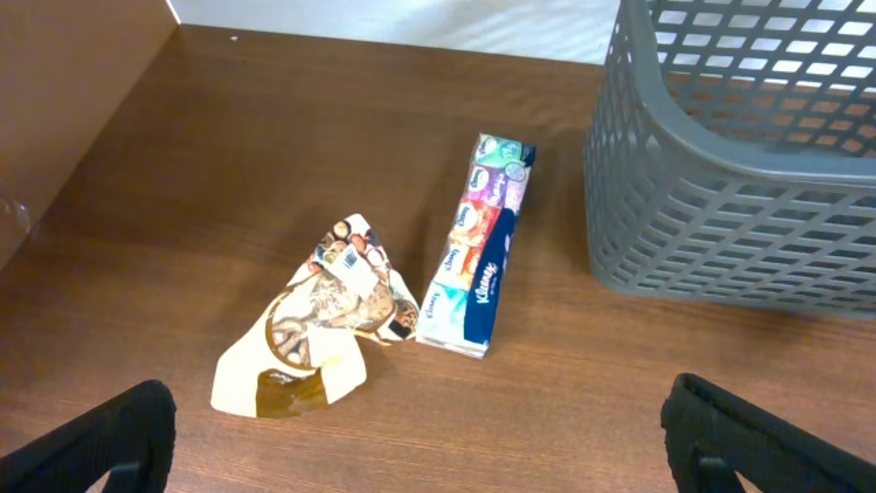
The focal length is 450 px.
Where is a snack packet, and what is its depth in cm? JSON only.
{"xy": [290, 369], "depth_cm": 42.5}
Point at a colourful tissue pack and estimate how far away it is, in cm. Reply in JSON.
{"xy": [460, 303], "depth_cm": 44.0}
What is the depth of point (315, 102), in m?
0.656
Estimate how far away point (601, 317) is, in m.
0.495
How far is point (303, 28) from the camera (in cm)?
72.3
